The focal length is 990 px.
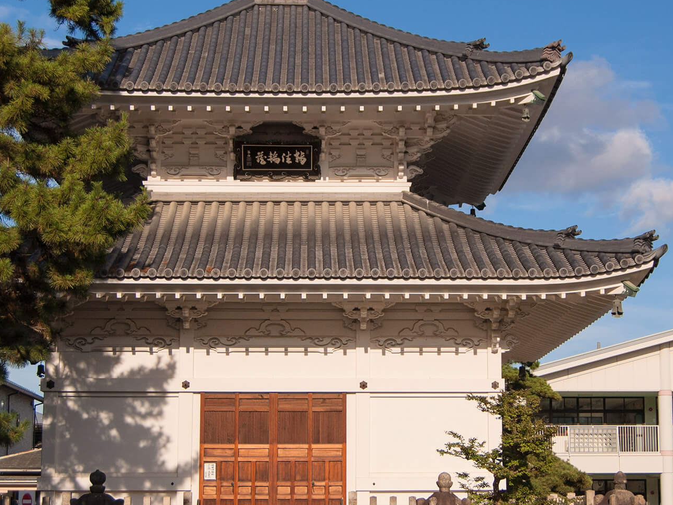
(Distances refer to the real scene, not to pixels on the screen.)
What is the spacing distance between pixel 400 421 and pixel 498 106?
6036 mm

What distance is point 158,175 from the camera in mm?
19332

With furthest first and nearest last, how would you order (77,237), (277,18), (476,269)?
(277,18), (476,269), (77,237)

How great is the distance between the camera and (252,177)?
1935 centimetres

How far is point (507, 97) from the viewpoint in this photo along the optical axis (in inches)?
710

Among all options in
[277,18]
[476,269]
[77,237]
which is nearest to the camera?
[77,237]

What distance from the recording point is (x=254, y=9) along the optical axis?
22285 millimetres

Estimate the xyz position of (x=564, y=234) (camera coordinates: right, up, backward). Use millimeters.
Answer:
(4077, 326, -17560)

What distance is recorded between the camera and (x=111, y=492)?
1718cm

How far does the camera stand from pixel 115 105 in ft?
58.8

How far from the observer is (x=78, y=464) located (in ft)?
57.0

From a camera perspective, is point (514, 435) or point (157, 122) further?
point (157, 122)

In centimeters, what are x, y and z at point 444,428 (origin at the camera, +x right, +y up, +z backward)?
(189, -309, -1733)

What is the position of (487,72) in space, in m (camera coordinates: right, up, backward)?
(2.82, 3.36, -18.52)

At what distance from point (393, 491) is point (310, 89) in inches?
285

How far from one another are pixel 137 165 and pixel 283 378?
516cm

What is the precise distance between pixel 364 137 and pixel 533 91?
3400 mm

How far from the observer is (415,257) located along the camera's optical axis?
17.1 m

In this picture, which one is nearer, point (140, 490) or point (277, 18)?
point (140, 490)

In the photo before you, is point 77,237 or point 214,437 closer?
point 77,237

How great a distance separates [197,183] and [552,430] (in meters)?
8.28

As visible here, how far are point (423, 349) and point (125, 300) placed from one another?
523cm

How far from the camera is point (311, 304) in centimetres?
1761
